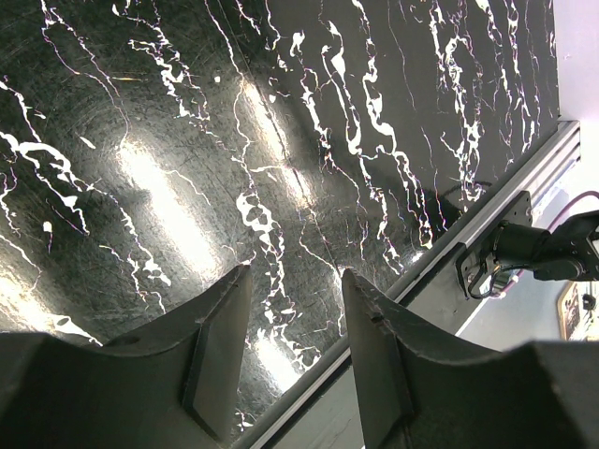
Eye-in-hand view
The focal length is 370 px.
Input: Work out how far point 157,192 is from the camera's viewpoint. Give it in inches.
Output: Approximately 10.4in.
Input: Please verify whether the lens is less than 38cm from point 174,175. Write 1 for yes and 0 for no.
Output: 1
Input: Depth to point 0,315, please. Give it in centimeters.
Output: Approximately 22.4cm.
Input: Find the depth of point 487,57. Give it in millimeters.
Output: Approximately 465mm.
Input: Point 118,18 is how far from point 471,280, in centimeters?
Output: Approximately 51.0cm.
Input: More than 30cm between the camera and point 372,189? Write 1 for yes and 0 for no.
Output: 1
